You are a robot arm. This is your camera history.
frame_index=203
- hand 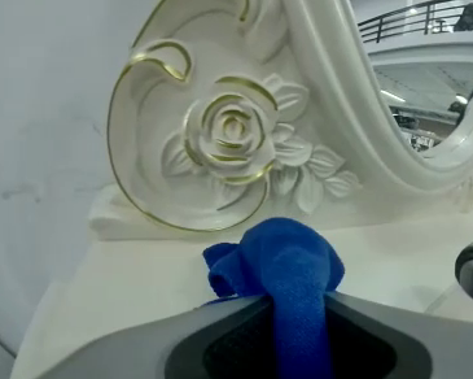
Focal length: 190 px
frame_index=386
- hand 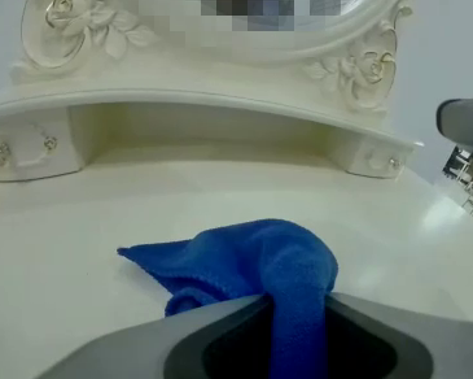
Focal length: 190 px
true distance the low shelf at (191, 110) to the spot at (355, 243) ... 11.3 in
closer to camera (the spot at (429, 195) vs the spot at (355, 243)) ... the spot at (355, 243)
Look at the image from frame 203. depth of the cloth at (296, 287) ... 3.5 in
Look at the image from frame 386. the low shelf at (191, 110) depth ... 11.7 in
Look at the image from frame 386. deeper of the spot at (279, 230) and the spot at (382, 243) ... the spot at (382, 243)
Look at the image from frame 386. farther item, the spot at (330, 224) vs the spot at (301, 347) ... the spot at (330, 224)
